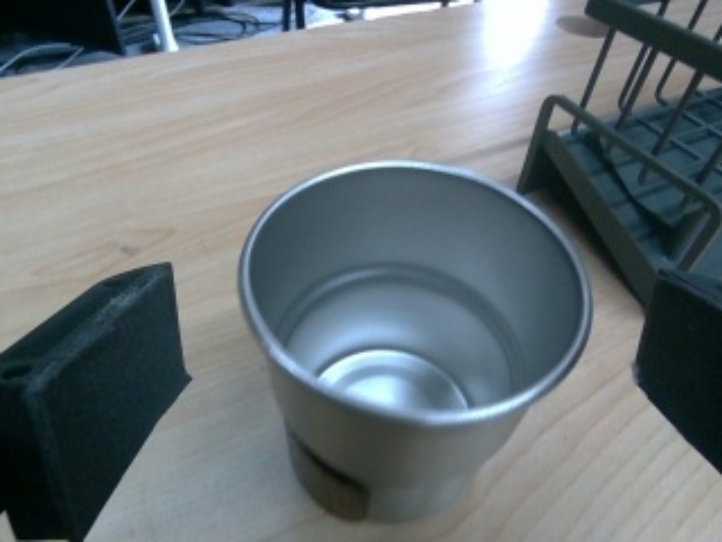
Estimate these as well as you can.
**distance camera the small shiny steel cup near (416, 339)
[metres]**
0.181

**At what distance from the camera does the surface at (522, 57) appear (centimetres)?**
38.4

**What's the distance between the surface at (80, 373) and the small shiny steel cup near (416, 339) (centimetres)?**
13.1

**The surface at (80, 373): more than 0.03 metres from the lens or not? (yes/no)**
Yes.

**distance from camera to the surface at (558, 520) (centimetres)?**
15.5

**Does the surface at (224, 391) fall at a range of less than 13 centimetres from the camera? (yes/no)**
No.

